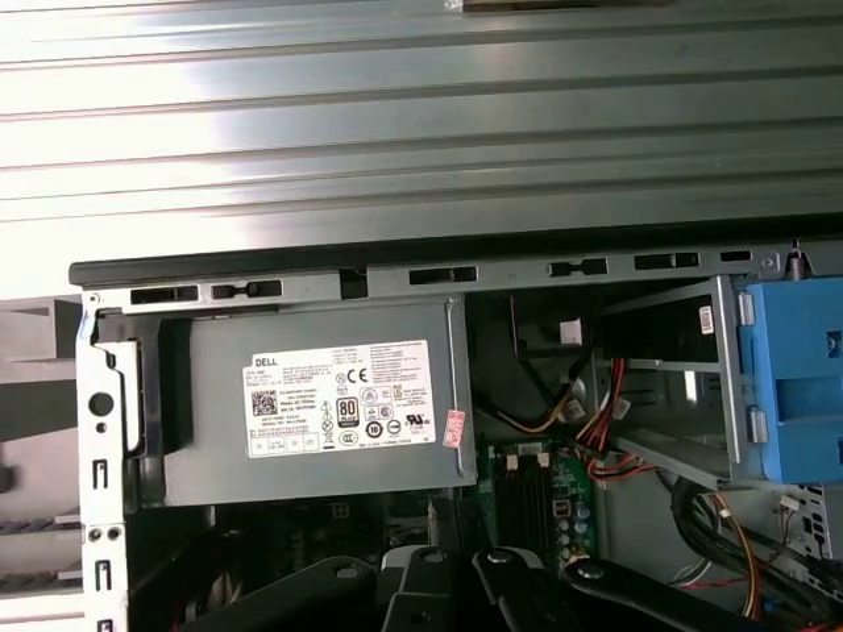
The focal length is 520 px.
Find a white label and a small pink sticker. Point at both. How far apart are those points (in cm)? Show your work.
White label: pixel (340, 398), depth ≈ 21.5 cm
Small pink sticker: pixel (455, 424), depth ≈ 21.5 cm
Difference in the image plane ≈ 4.9 cm
Depth difference = 21.5 - 21.5 = 0.0 cm
Straight-line distance = sqrt(difference in the image plane^2 + depth difference^2) = sqrt(4.9^2 + 0.0^2) = 4.9 cm
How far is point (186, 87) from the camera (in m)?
0.387
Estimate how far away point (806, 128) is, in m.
0.389
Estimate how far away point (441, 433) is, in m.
0.215
